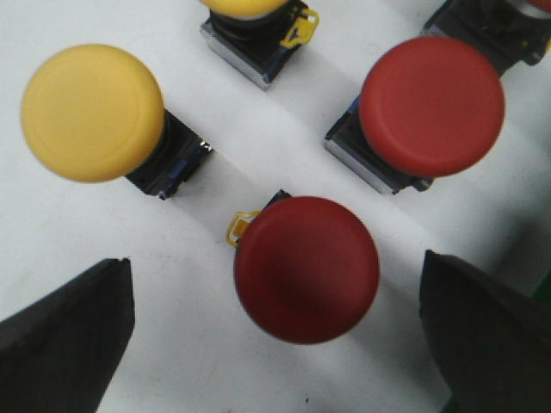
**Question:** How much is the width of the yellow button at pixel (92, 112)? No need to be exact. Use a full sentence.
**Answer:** A gripper closing on the yellow button at pixel (92, 112) needs an opening of about 0.04 m.

